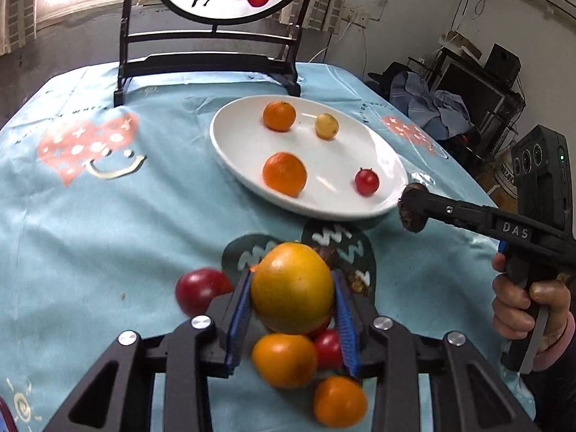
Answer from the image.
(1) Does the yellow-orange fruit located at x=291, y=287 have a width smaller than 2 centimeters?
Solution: nope
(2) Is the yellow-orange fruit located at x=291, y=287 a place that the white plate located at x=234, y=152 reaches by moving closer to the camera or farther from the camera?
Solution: closer
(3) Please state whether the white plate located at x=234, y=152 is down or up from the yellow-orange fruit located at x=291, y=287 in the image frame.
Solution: up
